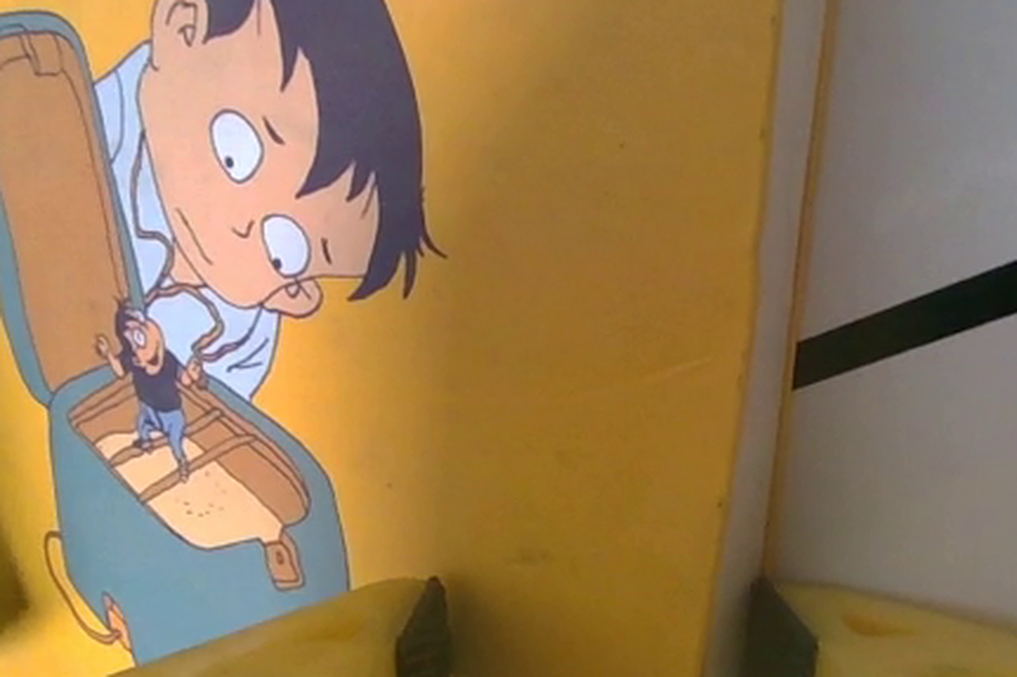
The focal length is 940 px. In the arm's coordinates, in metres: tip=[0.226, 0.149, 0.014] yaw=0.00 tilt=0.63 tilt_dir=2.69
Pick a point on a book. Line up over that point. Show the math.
Book: at (345, 64)
Where the gripper would land: (605, 625)
Error right in the picture ~ -0.020 m
Error up in the picture ~ 0.055 m
Picture right, in the arm's axes = (cos(yaw), sin(yaw)) = (cos(0.00), sin(0.00)) = (1.000, 0.000)
Picture up, in the arm's axes = (-sin(yaw), cos(yaw)) = (0.000, 1.000)
Move = error right * picture right + error up * picture up = -0.020 * (1.000, 0.000) + 0.055 * (0.000, 1.000) = (-0.020, 0.055) m
New position = tip + move = (0.226, 0.149) + (-0.020, 0.055) = (0.206, 0.204) m
Length of the move = sqrt((-0.020)**2 + 0.055**2) = 0.059 m
Lined up before the move (within 0.02 m)? 0.059 >= 0.02, so no
